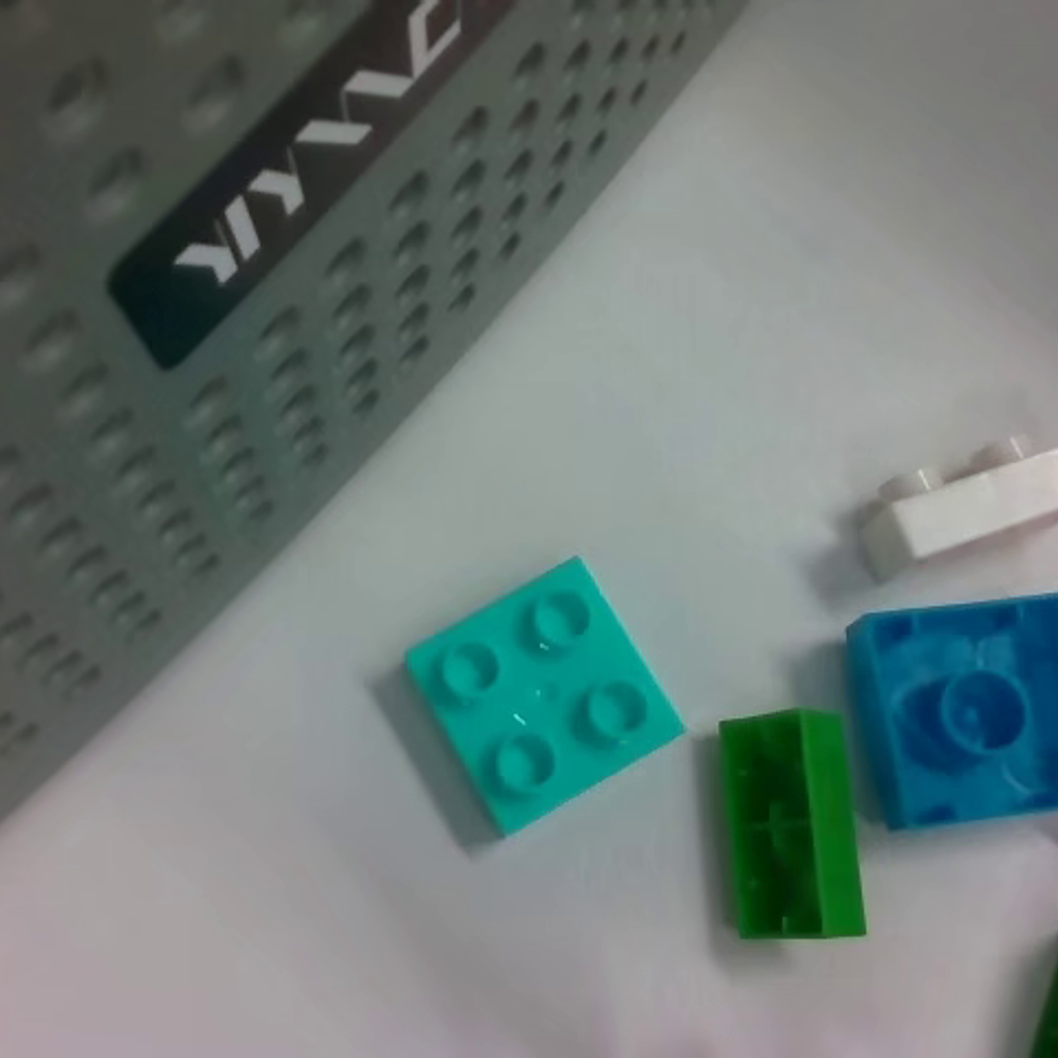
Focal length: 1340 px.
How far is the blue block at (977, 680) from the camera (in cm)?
19.4
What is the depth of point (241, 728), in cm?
20.6
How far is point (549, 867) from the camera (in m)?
0.202
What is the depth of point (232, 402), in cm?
14.2
